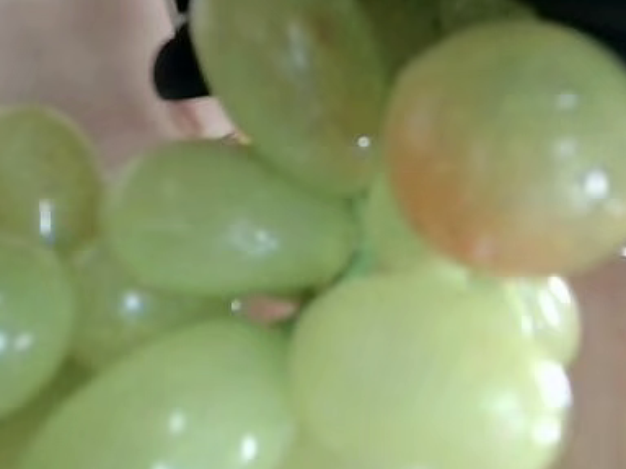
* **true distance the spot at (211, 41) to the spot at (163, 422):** 0.051 m
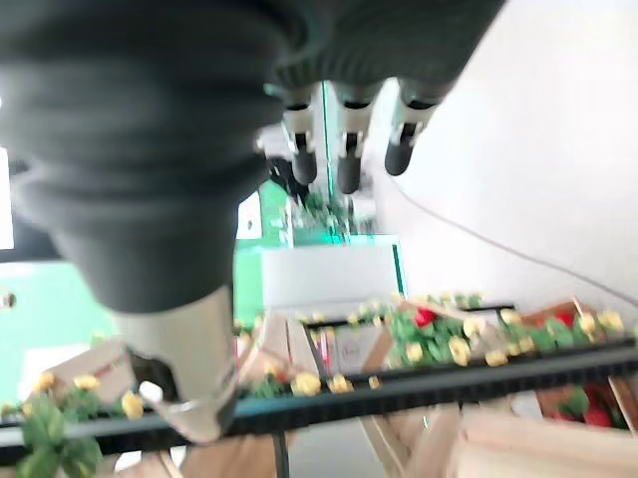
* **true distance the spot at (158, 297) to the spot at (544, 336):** 0.803 m
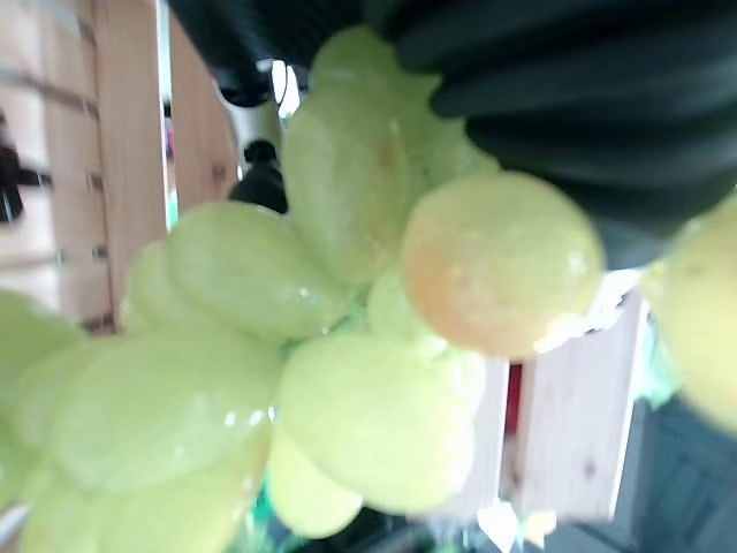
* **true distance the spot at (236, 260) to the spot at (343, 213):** 0.021 m
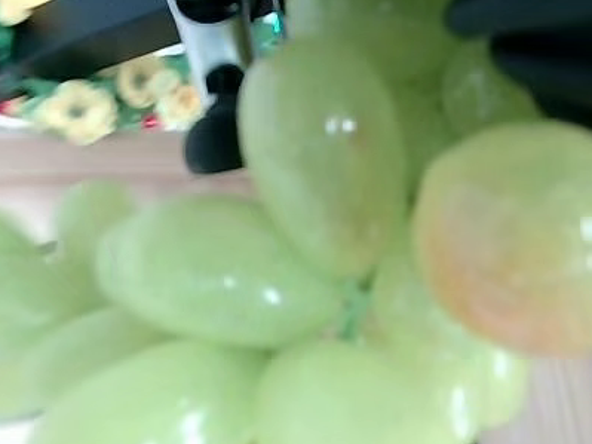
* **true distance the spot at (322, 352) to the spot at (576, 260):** 0.038 m
